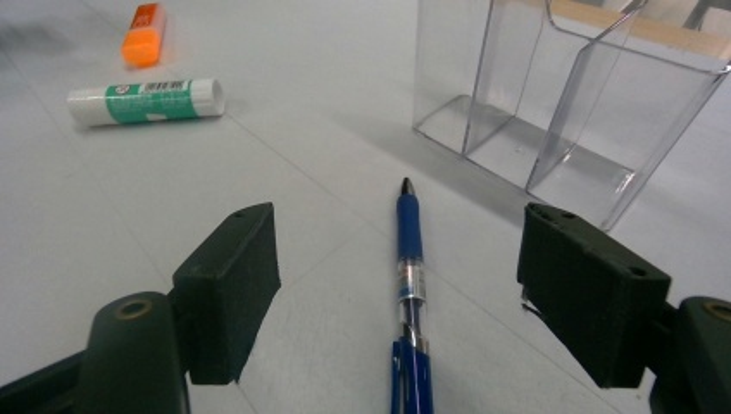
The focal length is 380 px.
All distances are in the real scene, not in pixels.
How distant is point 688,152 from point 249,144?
0.269 m

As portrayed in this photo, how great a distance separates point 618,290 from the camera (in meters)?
0.068

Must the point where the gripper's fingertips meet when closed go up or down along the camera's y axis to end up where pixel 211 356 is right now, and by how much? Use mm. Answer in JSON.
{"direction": "down", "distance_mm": 21}

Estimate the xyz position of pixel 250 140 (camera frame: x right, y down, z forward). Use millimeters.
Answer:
(-75, -43, 246)

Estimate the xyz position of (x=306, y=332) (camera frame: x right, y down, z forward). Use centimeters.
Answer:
(-2.5, 5.3, 15.9)

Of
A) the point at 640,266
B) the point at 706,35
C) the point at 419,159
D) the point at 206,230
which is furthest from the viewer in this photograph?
the point at 706,35

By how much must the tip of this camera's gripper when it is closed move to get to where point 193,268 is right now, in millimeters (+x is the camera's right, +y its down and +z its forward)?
(-40, 5, -45)

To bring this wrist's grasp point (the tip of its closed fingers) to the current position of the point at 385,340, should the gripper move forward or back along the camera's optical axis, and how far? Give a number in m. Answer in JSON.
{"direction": "forward", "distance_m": 0.042}

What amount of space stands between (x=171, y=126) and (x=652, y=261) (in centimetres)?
29.4

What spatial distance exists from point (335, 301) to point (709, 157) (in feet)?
0.757

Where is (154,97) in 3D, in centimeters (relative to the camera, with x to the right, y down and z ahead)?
(-14.0, -7.2, 24.8)

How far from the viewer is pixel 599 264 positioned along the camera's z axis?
7.3 cm

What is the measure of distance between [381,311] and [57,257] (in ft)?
0.549

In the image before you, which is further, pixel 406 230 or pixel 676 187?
pixel 676 187

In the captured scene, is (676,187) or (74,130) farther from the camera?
(74,130)

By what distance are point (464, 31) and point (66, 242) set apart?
0.233 meters

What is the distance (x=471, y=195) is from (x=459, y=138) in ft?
0.157

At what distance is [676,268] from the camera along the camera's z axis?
17.1 cm

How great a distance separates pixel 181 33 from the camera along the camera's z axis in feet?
1.187

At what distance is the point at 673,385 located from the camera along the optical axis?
0.063 meters

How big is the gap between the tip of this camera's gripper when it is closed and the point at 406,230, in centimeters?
6.9

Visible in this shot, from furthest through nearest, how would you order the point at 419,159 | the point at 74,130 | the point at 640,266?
the point at 74,130 → the point at 419,159 → the point at 640,266

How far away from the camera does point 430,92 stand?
0.228 m

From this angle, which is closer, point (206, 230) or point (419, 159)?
point (206, 230)

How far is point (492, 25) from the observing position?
0.168 metres

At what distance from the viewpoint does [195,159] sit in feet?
0.773

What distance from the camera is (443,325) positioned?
158 millimetres
